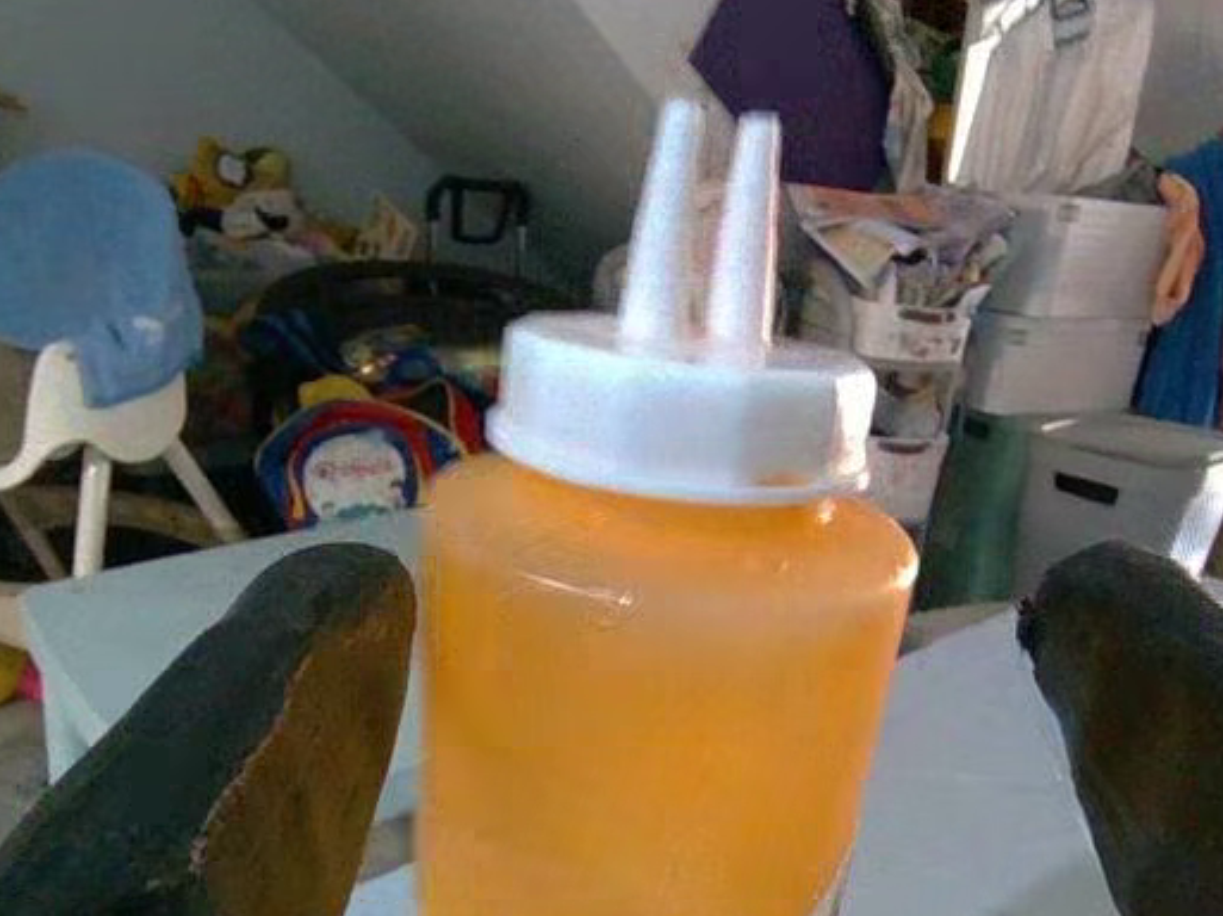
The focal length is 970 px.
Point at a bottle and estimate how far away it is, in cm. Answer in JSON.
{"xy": [644, 774], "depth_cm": 9.2}
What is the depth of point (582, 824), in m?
0.096
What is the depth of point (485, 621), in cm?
9.2
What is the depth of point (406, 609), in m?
0.096
